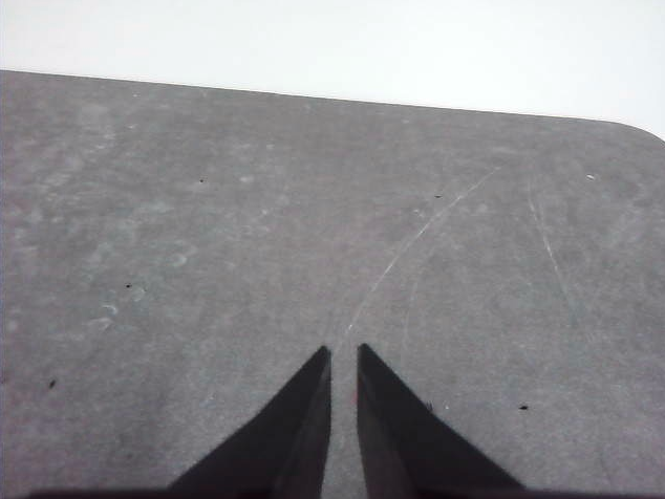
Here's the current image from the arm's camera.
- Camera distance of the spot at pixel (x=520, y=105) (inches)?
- Approx. 27.6in.
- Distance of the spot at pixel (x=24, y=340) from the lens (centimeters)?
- Approx. 26.8cm.
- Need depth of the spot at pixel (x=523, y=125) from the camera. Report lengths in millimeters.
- Approx. 677mm.
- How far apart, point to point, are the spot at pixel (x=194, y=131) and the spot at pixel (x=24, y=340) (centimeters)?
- Approx. 33.0cm.
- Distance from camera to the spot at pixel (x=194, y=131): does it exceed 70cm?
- No.
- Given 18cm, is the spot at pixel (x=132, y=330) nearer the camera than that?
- No.
